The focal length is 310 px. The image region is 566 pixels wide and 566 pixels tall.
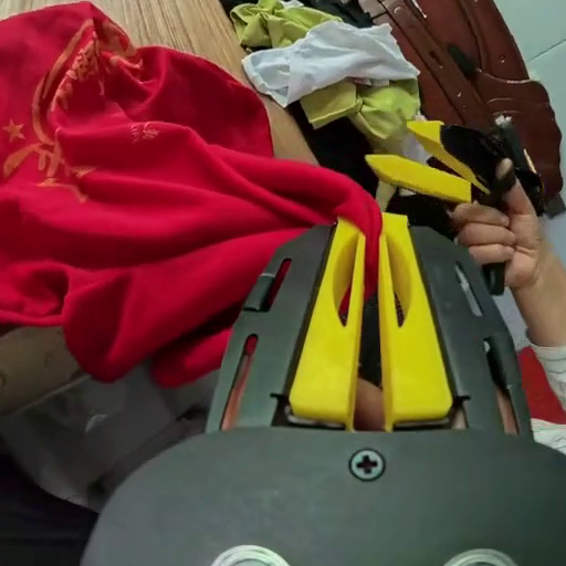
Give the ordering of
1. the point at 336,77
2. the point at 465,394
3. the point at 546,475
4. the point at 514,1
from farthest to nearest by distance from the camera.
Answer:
the point at 514,1
the point at 336,77
the point at 465,394
the point at 546,475

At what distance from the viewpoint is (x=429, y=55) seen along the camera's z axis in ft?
3.040

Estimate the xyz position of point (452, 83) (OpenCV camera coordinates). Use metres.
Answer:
(0.643, -0.784, 0.924)

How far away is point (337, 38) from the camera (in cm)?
56.0

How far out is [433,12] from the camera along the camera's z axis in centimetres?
94.0

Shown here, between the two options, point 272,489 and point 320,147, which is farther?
point 320,147

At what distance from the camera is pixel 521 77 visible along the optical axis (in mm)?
859

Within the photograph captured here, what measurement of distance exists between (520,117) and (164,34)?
1.340 metres

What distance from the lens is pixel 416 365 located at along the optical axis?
0.232ft

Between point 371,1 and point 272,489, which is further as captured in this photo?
point 371,1

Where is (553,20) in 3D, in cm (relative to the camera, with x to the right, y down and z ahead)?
(114.7, -115.1, 67.2)

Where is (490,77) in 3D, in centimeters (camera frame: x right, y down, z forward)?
(86.0, -87.3, 92.7)

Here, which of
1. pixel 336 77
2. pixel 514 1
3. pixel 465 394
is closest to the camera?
pixel 465 394

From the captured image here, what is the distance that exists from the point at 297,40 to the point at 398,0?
87.5cm

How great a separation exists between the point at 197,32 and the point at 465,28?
4.033 ft

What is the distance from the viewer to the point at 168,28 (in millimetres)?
459

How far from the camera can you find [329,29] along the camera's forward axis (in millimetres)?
555

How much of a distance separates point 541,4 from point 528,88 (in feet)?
1.548

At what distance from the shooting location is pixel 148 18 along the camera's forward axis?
431 millimetres

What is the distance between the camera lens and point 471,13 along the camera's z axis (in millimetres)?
858

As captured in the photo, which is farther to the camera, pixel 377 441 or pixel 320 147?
pixel 320 147

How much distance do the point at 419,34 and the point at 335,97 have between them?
81.0 cm

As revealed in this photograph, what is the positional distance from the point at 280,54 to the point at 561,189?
128.5cm
